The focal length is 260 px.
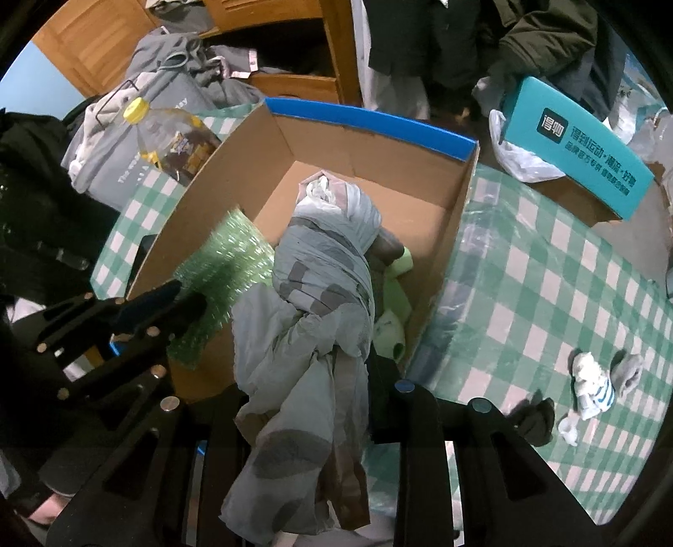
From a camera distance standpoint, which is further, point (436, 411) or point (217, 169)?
point (217, 169)

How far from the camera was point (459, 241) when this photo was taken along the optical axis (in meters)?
0.24

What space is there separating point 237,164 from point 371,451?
1.055ft

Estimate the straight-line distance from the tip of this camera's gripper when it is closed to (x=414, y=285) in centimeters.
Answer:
15.0

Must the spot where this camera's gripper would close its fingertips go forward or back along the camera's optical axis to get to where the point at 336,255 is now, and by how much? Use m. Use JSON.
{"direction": "back", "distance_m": 0.025}

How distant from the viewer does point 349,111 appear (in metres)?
0.20

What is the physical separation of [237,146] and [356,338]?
0.24 m

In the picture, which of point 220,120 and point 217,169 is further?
point 220,120

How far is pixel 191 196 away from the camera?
218 mm

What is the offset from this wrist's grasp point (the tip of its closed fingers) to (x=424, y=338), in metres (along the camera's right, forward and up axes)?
(0.091, 0.097, -0.026)

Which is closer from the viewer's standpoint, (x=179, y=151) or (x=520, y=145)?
(x=179, y=151)

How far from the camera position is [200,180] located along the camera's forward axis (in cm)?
22.0

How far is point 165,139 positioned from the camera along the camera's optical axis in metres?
0.22

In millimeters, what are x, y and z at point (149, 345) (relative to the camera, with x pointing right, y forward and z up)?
(-85, 101, -35)

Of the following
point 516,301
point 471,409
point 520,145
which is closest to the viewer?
point 471,409

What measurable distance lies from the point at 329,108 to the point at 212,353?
288 millimetres

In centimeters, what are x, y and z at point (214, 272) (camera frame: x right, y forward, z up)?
(-7.0, 15.4, 0.0)

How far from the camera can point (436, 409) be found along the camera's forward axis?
0.215 ft

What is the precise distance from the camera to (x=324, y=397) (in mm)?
66

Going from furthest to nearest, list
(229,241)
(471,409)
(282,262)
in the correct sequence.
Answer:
1. (229,241)
2. (282,262)
3. (471,409)

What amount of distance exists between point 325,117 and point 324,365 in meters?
0.23

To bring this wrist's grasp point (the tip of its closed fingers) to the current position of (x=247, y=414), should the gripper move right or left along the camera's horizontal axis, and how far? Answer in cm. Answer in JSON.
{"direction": "left", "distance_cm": 2.4}

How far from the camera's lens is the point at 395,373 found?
89 mm

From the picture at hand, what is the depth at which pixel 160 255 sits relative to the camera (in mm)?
211

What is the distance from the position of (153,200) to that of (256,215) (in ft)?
0.78

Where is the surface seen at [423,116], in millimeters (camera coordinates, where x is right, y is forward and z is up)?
(287, 623, 455)

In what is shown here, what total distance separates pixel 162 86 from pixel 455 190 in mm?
566
